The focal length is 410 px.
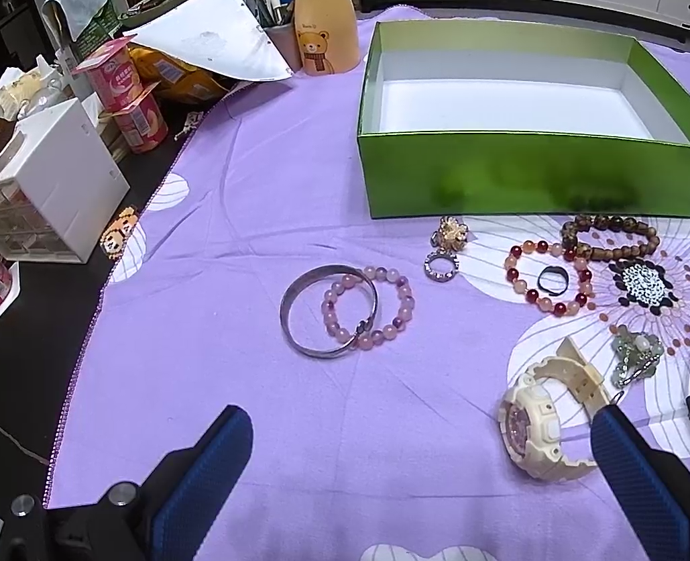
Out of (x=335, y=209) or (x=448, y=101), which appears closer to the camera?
(x=335, y=209)

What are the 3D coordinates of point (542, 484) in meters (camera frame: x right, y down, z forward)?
(0.097, 0.105, 0.174)

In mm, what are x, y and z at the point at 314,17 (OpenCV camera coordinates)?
(-44, -280, 377)

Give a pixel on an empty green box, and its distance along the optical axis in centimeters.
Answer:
(544, 180), 24.3 centimeters

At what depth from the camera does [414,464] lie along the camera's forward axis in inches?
7.68

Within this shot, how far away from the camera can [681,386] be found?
181mm

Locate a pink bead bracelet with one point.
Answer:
[368,313]

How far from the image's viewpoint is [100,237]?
34.6cm

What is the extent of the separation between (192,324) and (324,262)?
0.10 metres

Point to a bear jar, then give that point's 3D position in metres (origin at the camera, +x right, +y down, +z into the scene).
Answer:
(323, 26), at (-0.034, -0.272, 0.385)

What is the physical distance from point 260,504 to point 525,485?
0.14m

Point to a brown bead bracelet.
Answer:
[611,237]

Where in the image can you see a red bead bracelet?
[549,281]

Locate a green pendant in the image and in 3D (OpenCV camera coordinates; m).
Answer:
(635, 358), at (0.164, 0.045, 0.190)

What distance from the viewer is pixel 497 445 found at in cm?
19.2

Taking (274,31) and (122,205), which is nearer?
(122,205)

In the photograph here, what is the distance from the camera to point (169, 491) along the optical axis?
0.07 m

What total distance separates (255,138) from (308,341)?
22.6 centimetres

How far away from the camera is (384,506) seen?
18.6 cm

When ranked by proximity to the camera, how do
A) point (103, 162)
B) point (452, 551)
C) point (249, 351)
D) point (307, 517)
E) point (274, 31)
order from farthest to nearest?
point (274, 31), point (103, 162), point (249, 351), point (307, 517), point (452, 551)

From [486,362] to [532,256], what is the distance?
8.4cm

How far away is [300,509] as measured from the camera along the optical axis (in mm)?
192

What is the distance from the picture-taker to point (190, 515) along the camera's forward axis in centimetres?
7.5
